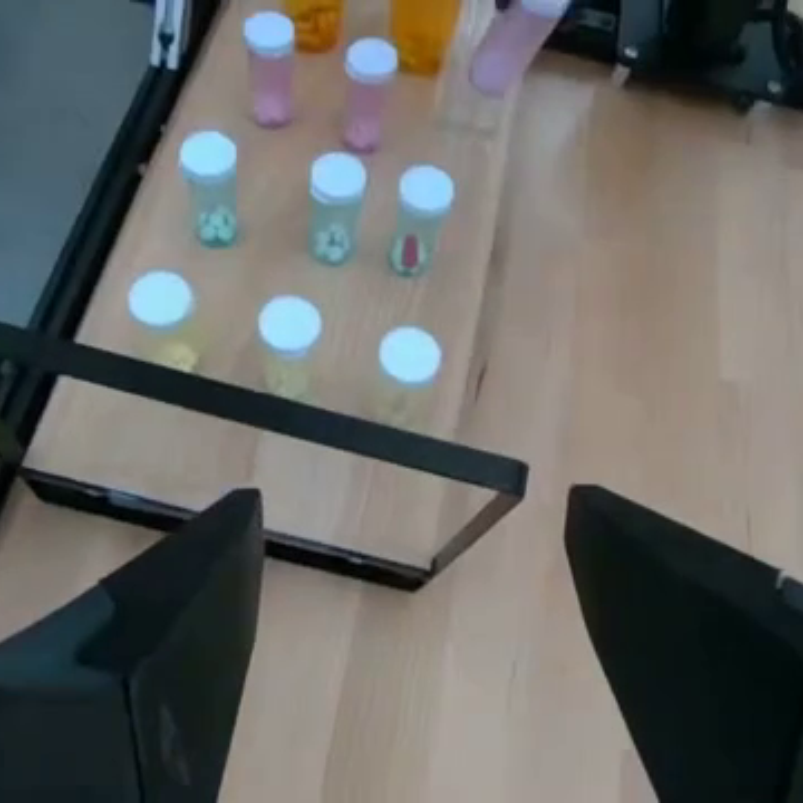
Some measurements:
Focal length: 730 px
(1) Suppose the small pink medicine bottle seen at 268,34 is slid to the right in the camera's view while the gripper stays still. Relative to the gripper, is the small pink medicine bottle seen at 268,34 moving away from it or toward it?
Solution: Toward it
(2) With the camera's rightward direction counted as positive, is the sideways correction the gripper needs to line up with the small pink medicine bottle seen at 268,34 positive or negative?
Solution: Negative
